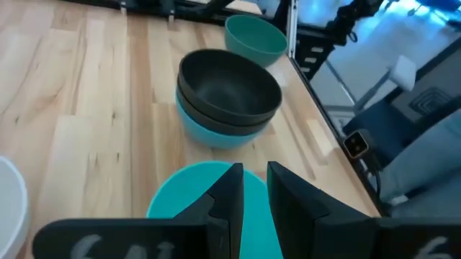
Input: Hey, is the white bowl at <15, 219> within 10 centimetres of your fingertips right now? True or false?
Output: false
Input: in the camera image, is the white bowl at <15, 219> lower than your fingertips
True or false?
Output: True.
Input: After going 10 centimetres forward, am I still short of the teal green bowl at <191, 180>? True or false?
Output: true
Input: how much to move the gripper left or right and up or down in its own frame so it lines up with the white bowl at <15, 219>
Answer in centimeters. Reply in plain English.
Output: The gripper should go 20.8 centimetres to the left and 9.1 centimetres down.
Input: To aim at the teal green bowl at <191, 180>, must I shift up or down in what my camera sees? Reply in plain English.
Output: Move the hand down.
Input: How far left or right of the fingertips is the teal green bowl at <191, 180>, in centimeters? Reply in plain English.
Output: Approximately 6.0 centimetres to the left.
